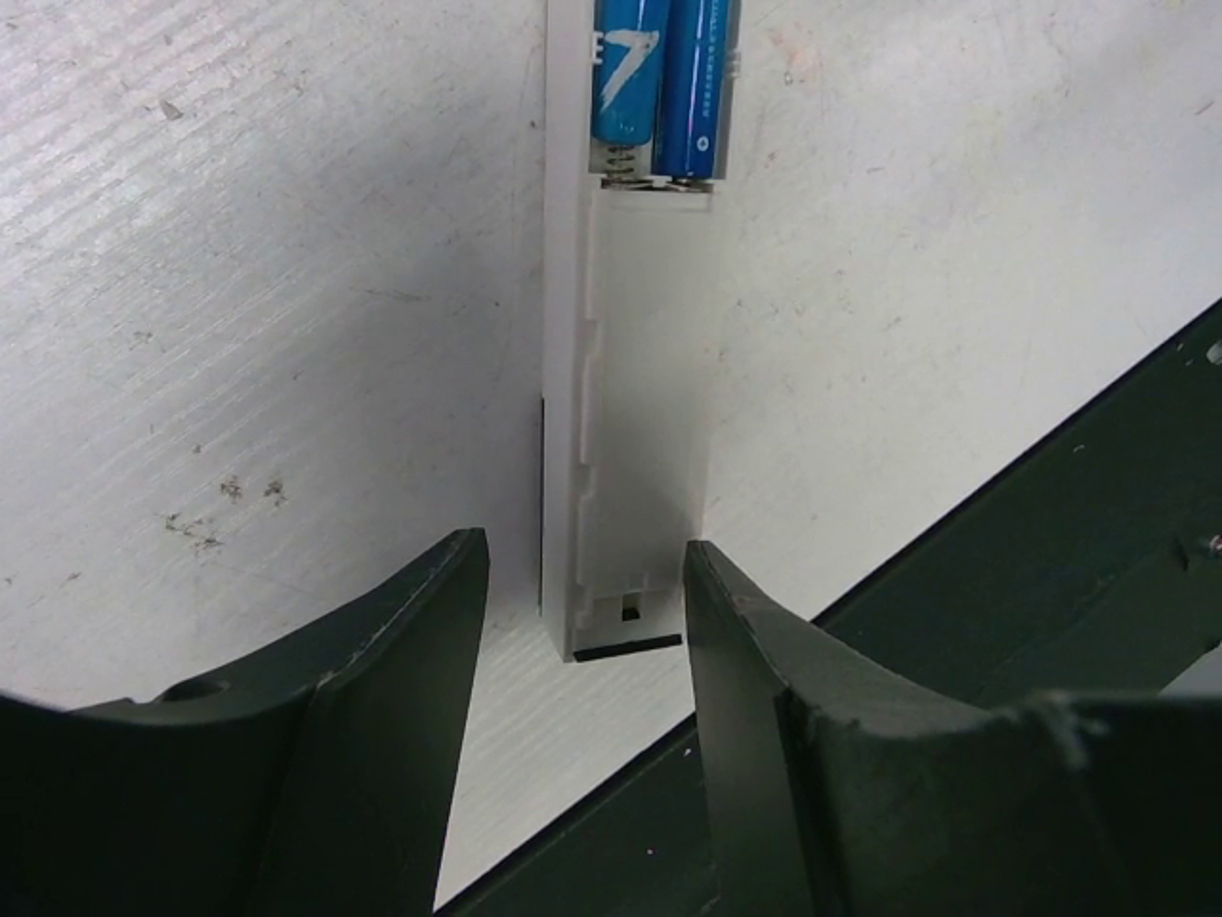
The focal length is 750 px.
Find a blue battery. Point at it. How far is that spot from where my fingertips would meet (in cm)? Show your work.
Where the fingertips would meet: at (581, 554), depth ~ 14.9 cm
Blue battery: at (613, 100), depth ~ 11.7 cm
Forward = object depth - fingertip depth = 11.7 - 14.9 = -3.2 cm
Right of the fingertips ~ 0.6 cm
Down from the fingertips ~ -7.5 cm
Distance = sqrt(forward**2 + right**2 + down**2) = sqrt((-3.2)**2 + 0.6**2 + (-7.5)**2) = 8.2 cm
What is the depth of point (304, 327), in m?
0.134
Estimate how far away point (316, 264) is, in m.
0.131
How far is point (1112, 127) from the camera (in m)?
0.179
